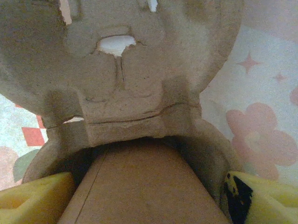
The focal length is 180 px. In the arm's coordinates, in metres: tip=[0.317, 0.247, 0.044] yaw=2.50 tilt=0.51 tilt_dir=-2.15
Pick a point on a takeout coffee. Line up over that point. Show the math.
Takeout coffee: pixel (140, 172)
Spot straight below the gripper: (149, 181)
Error right in the picture ~ -0.003 m
Error up in the picture ~ 0.010 m
Picture right, in the arm's axes = (cos(yaw), sin(yaw)) = (cos(2.50), sin(2.50)) = (-0.801, 0.598)
Picture up, in the arm's axes = (-sin(yaw), cos(yaw)) = (-0.598, -0.801)
Move = error right * picture right + error up * picture up = -0.003 * (-0.801, 0.598) + 0.010 * (-0.598, -0.801) = (-0.004, -0.010) m
Target = tip + move = (0.317, 0.247) + (-0.004, -0.010) = (0.313, 0.237) m
Length of the move = sqrt((-0.004)**2 + (-0.010)**2) = 0.011 m
Lined up already (within 0.02 m)? 0.011 < 0.02, so yes
